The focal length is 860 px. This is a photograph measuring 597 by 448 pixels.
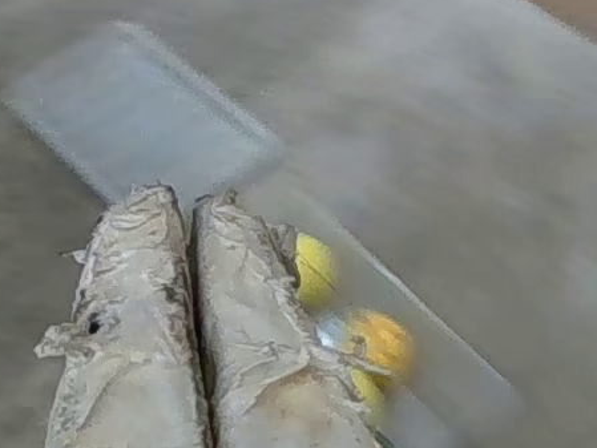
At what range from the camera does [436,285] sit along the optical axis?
866 mm

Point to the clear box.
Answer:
[452, 360]

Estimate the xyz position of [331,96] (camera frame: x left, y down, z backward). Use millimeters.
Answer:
(-31, -142, -998)

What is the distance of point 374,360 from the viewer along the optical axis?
2.486 feet

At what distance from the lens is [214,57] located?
3.356 ft

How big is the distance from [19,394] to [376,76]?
21.25 inches

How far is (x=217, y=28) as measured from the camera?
3.445ft

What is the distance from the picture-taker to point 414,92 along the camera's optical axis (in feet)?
3.31

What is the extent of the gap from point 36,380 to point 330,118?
434mm

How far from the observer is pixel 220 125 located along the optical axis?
96.0 cm

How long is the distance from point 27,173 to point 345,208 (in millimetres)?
343

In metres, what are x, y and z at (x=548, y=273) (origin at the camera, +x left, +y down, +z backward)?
(-0.231, 0.049, -0.884)

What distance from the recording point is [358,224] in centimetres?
89.8

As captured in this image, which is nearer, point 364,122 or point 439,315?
point 439,315

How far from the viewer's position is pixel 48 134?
0.93 m

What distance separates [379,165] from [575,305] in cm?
23.4

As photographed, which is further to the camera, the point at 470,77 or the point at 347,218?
the point at 470,77
